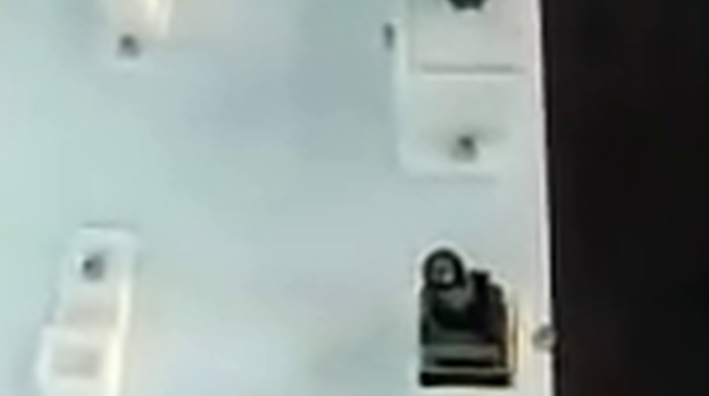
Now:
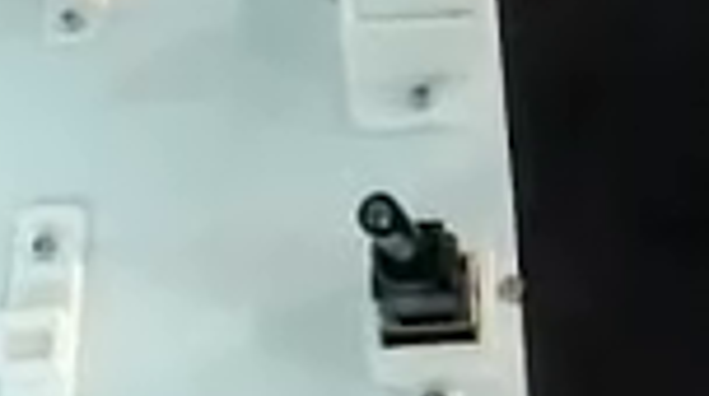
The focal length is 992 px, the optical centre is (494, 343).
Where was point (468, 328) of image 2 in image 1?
[503, 373]
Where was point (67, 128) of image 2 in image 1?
[122, 152]
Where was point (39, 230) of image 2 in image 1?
[89, 251]
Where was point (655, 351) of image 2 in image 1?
out of view
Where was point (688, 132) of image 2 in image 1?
out of view
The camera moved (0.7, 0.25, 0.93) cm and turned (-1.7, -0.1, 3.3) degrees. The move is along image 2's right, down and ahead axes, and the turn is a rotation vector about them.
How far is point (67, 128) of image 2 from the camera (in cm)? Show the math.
In image 1: (122, 152)
Lens distortion: too large to triangulate
Depth by eye: about 19.3 cm
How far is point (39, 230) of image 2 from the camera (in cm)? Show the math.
In image 1: (89, 251)
Lens distortion: too large to triangulate
Depth by eye: about 18.5 cm
